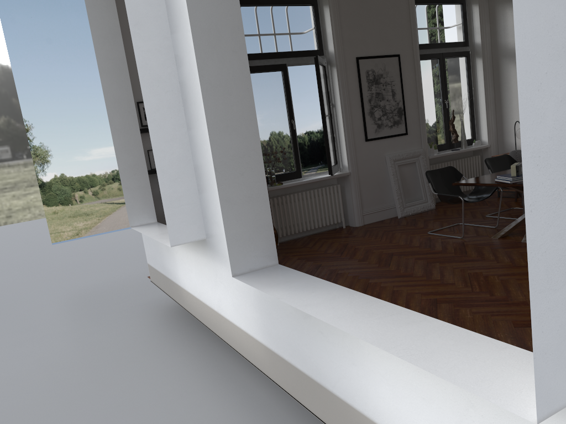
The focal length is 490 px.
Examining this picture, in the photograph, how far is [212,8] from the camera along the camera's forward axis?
2561 mm

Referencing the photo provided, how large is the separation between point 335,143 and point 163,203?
15.1 ft

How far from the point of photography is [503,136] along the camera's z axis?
9255mm

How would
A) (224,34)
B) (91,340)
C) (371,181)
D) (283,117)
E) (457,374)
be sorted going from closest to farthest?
(457,374) → (224,34) → (91,340) → (283,117) → (371,181)

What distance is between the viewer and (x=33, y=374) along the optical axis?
501 centimetres

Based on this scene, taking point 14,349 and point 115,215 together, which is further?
point 115,215

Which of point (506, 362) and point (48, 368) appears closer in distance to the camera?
point (506, 362)

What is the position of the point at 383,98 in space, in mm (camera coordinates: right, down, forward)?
(1648, -2030, 8006)

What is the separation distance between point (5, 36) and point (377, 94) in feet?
20.8

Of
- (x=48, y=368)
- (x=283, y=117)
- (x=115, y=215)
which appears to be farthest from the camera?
(x=115, y=215)

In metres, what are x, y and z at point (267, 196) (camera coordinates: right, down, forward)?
(-0.09, -0.15, 2.81)

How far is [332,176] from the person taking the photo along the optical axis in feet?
25.1

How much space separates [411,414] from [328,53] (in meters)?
6.62

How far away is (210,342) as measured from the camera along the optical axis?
5160 millimetres

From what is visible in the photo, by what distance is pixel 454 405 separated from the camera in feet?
5.91

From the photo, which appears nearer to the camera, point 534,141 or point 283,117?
point 534,141

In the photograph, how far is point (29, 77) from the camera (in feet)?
28.0

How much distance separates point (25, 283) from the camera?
9202mm

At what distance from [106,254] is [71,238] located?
6.32 feet

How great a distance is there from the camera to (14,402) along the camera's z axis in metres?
4.45

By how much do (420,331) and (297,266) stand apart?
4405 mm

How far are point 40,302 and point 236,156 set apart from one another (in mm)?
6384

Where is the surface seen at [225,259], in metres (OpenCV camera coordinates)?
(-0.43, 0.27, 3.69)
